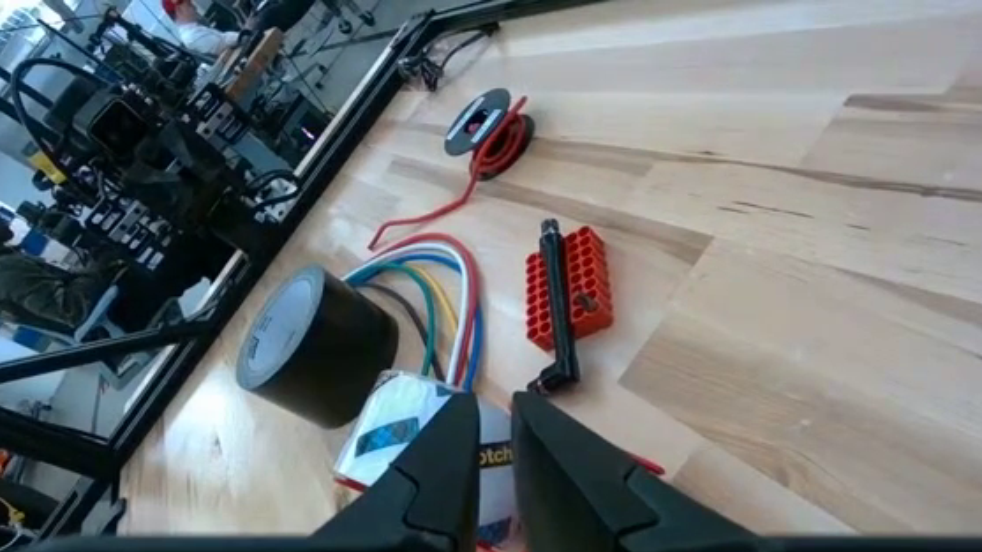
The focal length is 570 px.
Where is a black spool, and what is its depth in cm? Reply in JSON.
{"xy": [319, 344], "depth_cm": 38.4}
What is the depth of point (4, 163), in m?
4.037
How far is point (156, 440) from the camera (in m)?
0.707
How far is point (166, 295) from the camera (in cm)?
227.2
